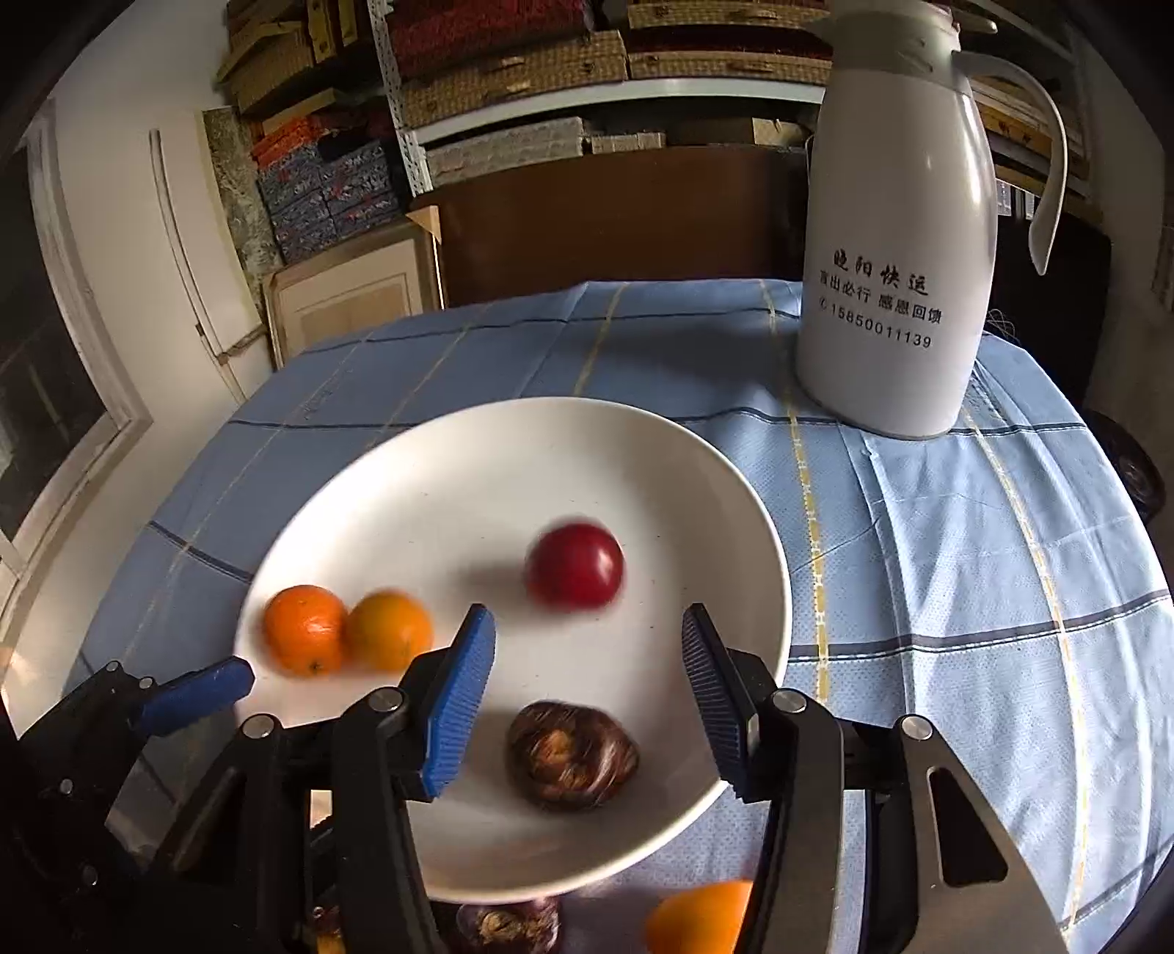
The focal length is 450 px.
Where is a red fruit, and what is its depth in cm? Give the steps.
Location: (577, 563)
Endpoints: (526, 569), (624, 564)
Size in the image = √((624 − 526)² + (569 − 564)²) = 98 px
Real size ≈ 4.0 cm
Depth = focal length × real size / size in the image = 450 × 4.0 / 98 = 18.4 cm
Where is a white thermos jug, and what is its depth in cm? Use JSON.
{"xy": [899, 243], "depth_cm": 17.4}
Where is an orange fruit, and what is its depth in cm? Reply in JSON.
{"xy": [388, 629], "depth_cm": 16.2}
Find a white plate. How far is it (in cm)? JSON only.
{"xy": [412, 500], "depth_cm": 25.4}
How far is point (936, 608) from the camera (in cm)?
16.4
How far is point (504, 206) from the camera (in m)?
0.885
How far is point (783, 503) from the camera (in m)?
0.227
